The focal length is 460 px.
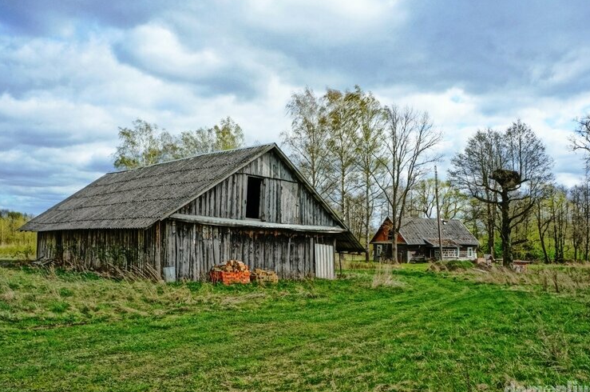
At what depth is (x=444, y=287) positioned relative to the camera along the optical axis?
63.1ft

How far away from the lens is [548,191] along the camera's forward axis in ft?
119

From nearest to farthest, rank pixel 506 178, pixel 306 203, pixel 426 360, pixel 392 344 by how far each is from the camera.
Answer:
pixel 426 360
pixel 392 344
pixel 306 203
pixel 506 178

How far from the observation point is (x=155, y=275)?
16575 millimetres

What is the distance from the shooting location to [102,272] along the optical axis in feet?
62.6

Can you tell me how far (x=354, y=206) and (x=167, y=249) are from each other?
2860cm

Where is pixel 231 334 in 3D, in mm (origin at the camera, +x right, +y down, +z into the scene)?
(-1255, 2758, 9224)

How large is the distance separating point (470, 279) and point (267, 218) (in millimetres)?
10510

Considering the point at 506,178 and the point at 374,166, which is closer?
the point at 506,178

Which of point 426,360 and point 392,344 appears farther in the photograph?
point 392,344

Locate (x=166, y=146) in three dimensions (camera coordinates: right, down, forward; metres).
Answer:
(-12.46, -4.76, 44.93)

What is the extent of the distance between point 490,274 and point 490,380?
17.5 meters

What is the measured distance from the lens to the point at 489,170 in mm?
33985

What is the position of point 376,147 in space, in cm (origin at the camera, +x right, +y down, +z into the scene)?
(663, -393, 3740)

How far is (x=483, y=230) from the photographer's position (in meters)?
57.2

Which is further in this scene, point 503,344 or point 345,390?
point 503,344

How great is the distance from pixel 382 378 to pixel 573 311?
723 centimetres

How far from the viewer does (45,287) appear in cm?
1352

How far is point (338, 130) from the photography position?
36171mm

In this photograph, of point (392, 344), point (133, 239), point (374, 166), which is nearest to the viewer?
point (392, 344)

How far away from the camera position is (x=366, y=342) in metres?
8.33

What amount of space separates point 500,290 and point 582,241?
134ft

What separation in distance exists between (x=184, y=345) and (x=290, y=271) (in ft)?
41.3
